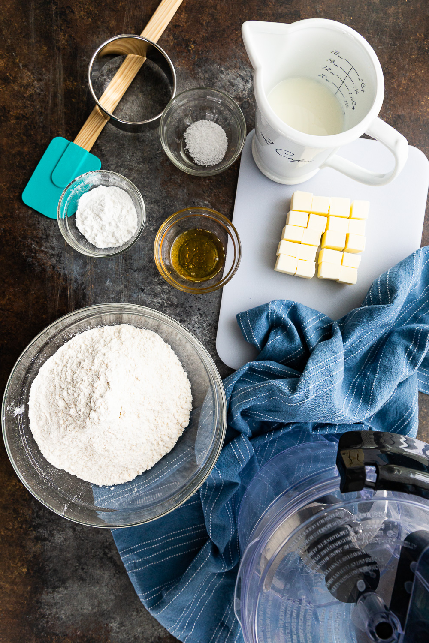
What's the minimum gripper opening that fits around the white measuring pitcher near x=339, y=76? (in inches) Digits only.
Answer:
6.0
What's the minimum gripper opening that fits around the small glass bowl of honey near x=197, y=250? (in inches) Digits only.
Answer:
3.6
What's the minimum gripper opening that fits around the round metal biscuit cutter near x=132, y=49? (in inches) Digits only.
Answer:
3.4
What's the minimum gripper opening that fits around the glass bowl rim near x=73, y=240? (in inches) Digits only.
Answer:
3.5
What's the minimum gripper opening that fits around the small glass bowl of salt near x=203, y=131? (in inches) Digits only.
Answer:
3.5
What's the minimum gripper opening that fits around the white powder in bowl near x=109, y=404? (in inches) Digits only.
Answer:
6.0
